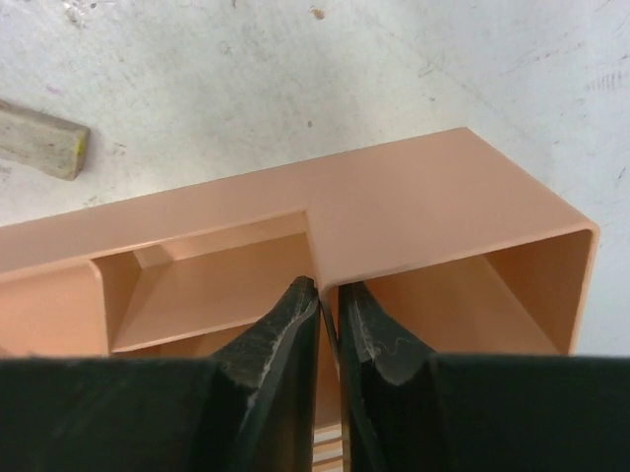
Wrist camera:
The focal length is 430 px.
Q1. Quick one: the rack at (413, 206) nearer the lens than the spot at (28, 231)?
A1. Yes

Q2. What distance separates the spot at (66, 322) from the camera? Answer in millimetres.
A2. 188 mm

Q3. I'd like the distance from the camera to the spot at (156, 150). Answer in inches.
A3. 7.1 in

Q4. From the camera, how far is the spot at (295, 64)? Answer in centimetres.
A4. 16.9 cm

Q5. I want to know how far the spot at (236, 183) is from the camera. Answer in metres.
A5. 0.184 m

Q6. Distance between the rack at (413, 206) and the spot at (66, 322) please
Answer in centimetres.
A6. 15.5 cm

